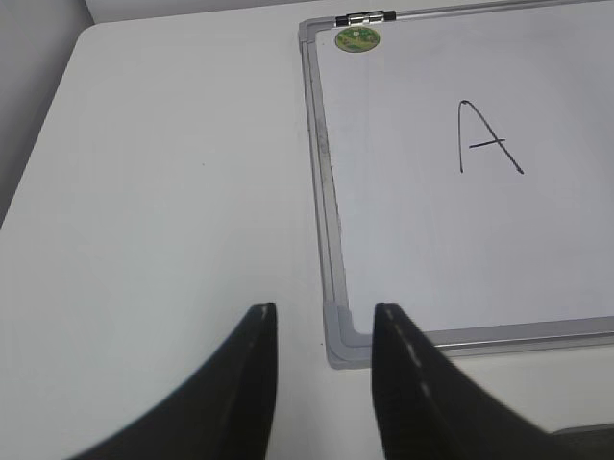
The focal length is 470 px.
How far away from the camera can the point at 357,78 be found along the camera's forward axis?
0.527 m

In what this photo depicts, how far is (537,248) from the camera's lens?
14.97 inches

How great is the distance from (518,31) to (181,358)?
1.695 feet

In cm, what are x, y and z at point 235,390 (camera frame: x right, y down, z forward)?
(-1.2, 2.7, 8.2)

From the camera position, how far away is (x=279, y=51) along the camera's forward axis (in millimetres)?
575

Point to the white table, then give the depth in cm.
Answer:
[162,190], 45.1 cm

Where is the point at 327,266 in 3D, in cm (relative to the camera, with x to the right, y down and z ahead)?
(1.6, 3.0, 38.5)

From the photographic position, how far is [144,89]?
1.798ft

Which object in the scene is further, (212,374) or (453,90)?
(453,90)

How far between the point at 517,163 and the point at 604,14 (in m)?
0.288

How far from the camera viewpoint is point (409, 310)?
14.04 inches

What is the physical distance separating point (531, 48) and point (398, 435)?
0.556 metres

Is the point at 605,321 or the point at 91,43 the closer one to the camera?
the point at 605,321

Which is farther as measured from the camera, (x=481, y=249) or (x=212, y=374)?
(x=481, y=249)

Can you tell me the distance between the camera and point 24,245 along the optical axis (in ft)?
1.394

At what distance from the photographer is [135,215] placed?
43.5 cm

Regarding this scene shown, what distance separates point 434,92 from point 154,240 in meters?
0.324

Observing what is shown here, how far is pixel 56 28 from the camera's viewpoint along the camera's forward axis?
2.100 feet
